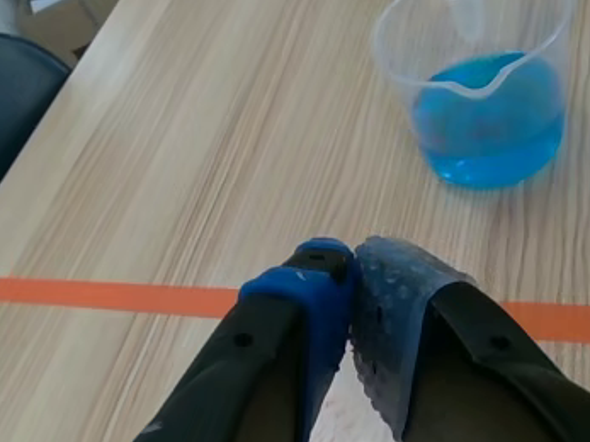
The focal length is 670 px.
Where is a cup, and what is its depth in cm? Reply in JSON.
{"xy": [473, 43], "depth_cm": 36.5}
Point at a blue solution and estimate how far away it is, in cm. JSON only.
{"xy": [492, 141], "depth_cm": 31.7}
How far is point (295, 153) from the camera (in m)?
0.436
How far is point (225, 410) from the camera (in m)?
0.078
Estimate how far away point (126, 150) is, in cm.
51.2
